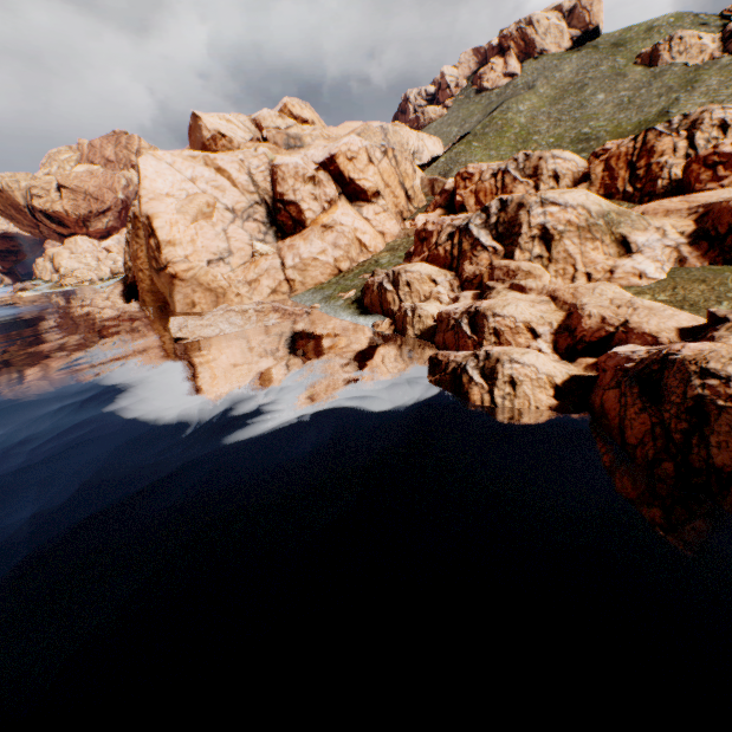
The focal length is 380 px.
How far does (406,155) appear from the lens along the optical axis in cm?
6430

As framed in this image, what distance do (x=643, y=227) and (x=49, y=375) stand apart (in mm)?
44069

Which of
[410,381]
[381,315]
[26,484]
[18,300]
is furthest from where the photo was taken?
[18,300]

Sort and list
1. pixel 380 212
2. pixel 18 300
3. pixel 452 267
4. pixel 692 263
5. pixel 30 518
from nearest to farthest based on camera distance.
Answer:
pixel 30 518 → pixel 692 263 → pixel 452 267 → pixel 380 212 → pixel 18 300

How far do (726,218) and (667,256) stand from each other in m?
3.54

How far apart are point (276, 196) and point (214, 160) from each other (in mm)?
9345

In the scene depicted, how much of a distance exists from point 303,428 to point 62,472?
9915 mm

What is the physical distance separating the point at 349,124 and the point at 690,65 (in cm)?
6791

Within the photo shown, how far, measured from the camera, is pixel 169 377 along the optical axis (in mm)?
25253

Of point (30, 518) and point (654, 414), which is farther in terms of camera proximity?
point (30, 518)

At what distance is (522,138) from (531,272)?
66.9 m

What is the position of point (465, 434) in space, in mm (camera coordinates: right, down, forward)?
(4119, 2828, 15602)

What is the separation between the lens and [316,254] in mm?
49605

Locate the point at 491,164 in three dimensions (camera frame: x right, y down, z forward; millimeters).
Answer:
(18109, -28994, 54409)

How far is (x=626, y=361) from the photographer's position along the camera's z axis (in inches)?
578

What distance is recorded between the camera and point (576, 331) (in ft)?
64.4

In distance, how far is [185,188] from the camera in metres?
51.3

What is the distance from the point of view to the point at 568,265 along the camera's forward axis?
1050 inches

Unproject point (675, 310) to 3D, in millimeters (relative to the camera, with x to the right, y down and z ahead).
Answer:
(14727, -2647, 17845)

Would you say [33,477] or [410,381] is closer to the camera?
[33,477]

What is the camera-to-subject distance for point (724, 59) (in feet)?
231

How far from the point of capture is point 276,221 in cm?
5887

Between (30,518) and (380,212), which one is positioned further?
(380,212)
